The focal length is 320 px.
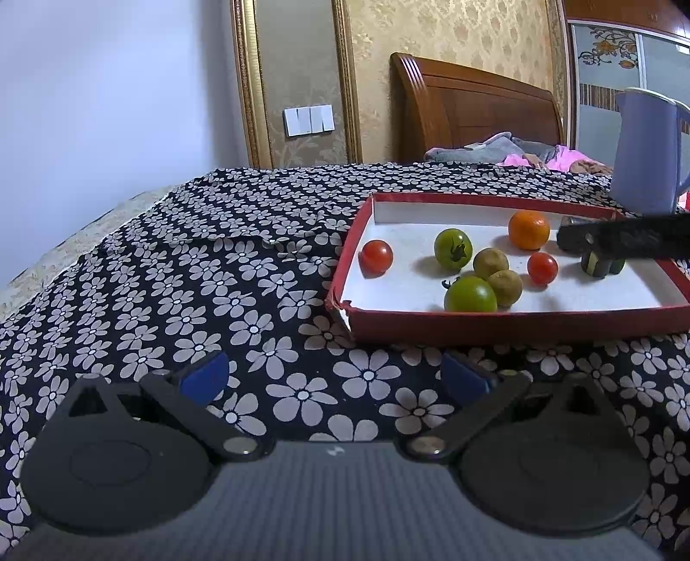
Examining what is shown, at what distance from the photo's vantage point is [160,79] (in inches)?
27.47

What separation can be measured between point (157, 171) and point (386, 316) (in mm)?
885

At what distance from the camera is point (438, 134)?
3.765 ft

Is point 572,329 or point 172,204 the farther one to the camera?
point 172,204

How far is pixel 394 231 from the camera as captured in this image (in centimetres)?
32.6

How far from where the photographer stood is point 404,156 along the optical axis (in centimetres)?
121.7

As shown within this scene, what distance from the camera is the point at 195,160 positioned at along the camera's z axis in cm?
86.9

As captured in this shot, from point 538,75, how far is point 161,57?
96.16 inches

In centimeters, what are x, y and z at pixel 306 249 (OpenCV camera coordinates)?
(-2.7, -2.4, 29.9)

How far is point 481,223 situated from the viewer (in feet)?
1.054

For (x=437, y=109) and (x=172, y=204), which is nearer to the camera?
(x=172, y=204)

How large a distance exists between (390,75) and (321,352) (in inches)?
48.78

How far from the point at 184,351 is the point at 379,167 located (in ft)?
1.718

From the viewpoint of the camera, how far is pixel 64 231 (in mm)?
624

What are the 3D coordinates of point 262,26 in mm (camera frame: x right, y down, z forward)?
(-216, -746, 732)

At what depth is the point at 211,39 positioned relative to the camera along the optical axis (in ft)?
2.400

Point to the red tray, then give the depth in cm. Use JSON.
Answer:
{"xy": [508, 322], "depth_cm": 16.4}

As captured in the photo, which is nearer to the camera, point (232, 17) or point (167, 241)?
point (167, 241)
